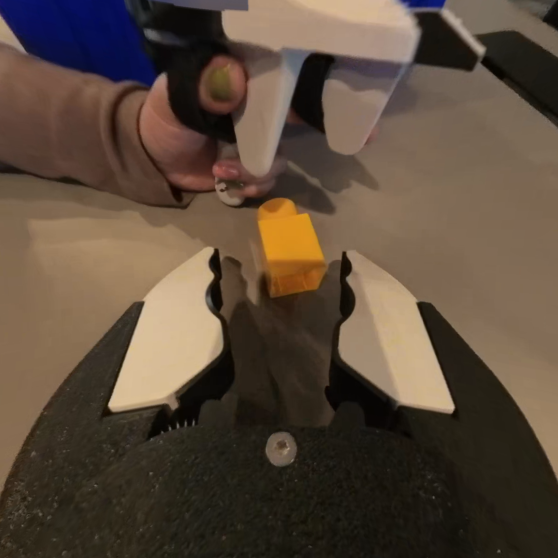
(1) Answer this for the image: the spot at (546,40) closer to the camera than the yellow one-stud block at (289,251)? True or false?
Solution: false
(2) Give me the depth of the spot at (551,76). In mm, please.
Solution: I'd estimate 296 mm.
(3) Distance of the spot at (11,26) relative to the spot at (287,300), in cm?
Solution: Close to 27 cm.
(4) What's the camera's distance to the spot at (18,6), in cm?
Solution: Roughly 17 cm.
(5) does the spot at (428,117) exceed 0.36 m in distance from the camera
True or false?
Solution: false
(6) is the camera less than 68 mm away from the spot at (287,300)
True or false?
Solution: false
